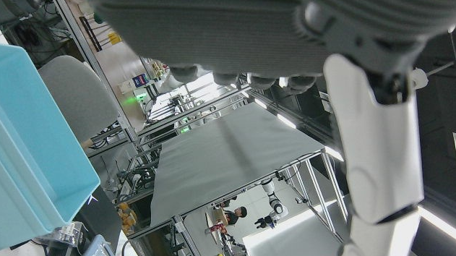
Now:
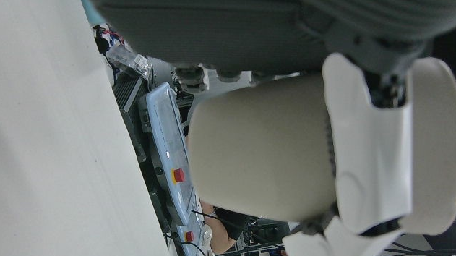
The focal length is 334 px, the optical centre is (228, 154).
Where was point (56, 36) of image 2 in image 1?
out of view
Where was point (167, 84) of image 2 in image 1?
[100, 238]
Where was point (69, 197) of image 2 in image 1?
out of view
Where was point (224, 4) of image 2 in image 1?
on the gripper
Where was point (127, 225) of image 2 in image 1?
out of view
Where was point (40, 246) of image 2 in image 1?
out of view
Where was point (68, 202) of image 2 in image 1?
out of view
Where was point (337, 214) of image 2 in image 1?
on the gripper
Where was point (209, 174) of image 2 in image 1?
out of view
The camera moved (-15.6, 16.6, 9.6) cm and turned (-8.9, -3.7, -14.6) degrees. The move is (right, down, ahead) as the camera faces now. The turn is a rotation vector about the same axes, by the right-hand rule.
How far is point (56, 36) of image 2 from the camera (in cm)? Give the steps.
Match in image 1: out of view, so can't triangulate
Depth by eye ≈ 38.2 cm
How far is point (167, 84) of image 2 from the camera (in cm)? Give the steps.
Match in image 1: (100, 238)
Lens distortion: small
With the camera's turn undone = (100, 238) rotated by (8.9, 3.7, 14.6) degrees = (116, 153)
Parallax in y = 153 − 84 = 69 px
Pixels from centre = 153 − 154 = -1 px
Depth = (focal length × move down − pixels from centre × move ahead) ÷ parallax = (334 × 16.6 − (-1) × 9.6) ÷ 69 = (5544.4 − (-9.6)) ÷ 69 = 5554 ÷ 69 = 80.5 cm
